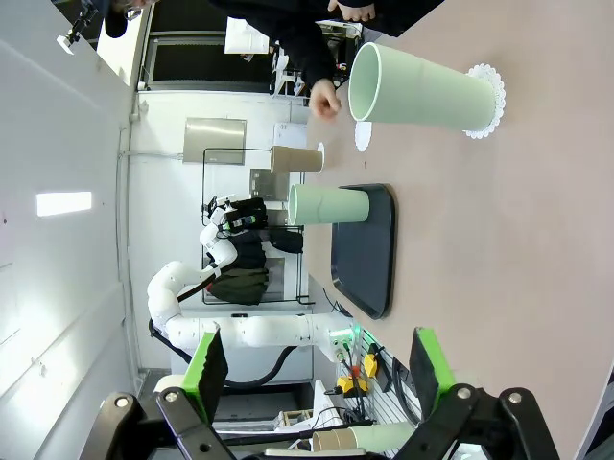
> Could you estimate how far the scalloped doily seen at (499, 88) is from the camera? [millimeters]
About 335 mm
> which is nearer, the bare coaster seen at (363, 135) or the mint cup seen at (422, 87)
The mint cup
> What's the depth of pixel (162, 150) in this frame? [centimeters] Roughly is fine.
About 408 cm
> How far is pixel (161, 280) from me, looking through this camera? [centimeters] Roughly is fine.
About 115 cm
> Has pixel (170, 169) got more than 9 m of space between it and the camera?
No
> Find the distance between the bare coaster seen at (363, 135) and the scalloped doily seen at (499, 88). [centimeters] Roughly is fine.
About 43 cm
